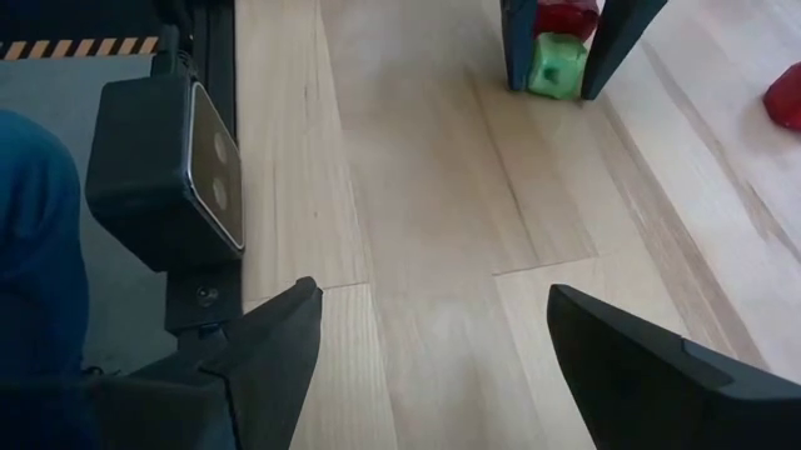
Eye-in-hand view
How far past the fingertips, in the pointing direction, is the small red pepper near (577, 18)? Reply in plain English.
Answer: Depth-wise, along the approach, the small red pepper near (577, 18) lies in front of the fingers by 0.136 meters.
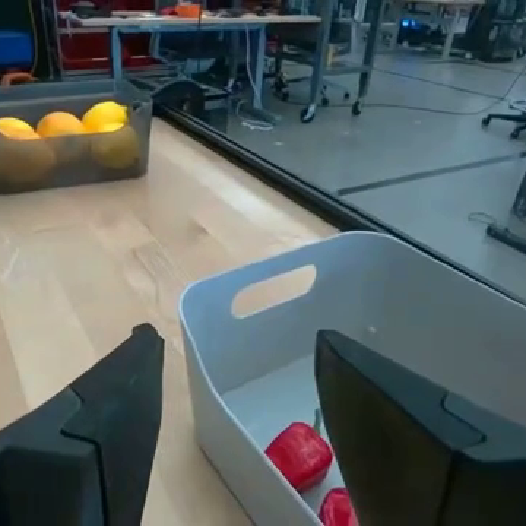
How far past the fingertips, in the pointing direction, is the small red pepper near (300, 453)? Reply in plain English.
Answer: Depth-wise, along the approach, the small red pepper near (300, 453) lies in front of the fingers by 0.071 meters.
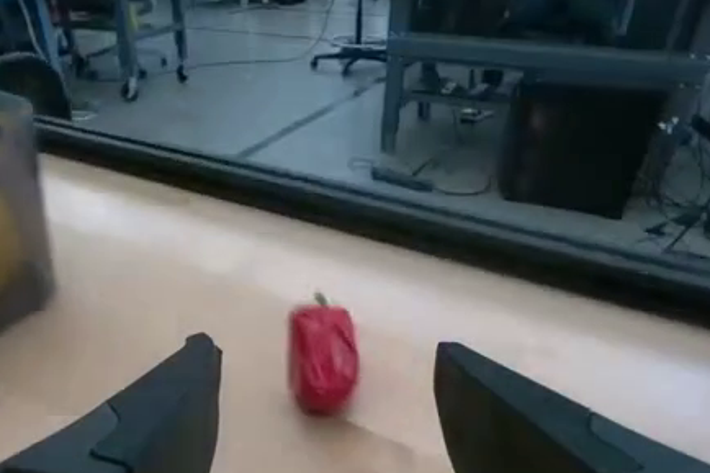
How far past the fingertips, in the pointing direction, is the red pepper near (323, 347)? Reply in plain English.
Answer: Depth-wise, along the approach, the red pepper near (323, 347) lies in front of the fingers by 0.062 meters.
